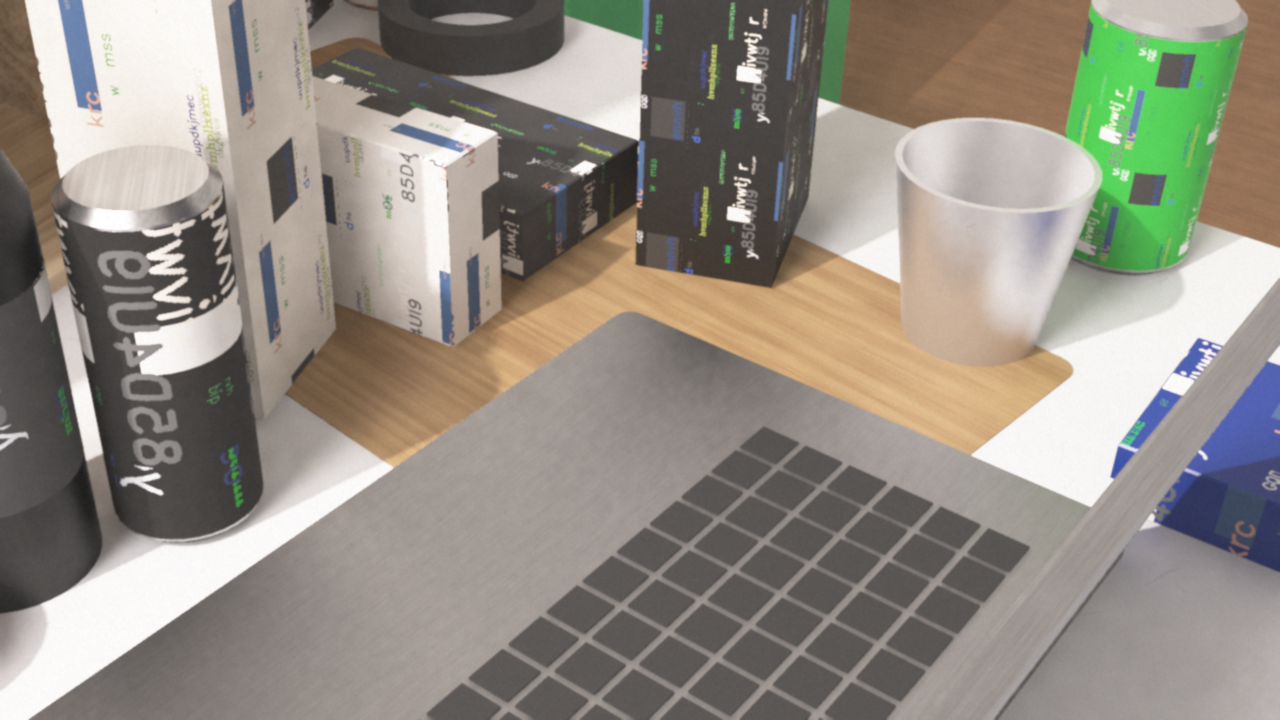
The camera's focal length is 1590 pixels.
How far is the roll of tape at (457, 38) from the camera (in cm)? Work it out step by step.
True size ≈ 10.5 cm
Opposite edges: (380, 38), (564, 38)
Size in pixels = 564 − 380 = 184 px
Depth = focal length × true size / size in pixels = 1590 × 10.5 / 184 = 90.7 cm
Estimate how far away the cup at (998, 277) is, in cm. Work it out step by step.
True size ≈ 10.6 cm
Opposite edges: (998, 119), (998, 365)
Size in pixels = 365 − 119 = 246 px
Depth = focal length × true size / size in pixels = 1590 × 10.6 / 246 = 68.5 cm
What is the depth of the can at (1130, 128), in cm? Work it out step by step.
True size ≈ 6.5 cm
Opposite edges: (1068, 116), (1215, 145)
Size in pixels = √((1215 − 1068)² + (145 − 116)²) = 150 px
Depth = focal length × true size / size in pixels = 1590 × 6.5 / 150 = 68.9 cm
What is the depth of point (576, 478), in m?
0.580
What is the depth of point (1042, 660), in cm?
52.4
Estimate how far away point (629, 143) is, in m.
0.753
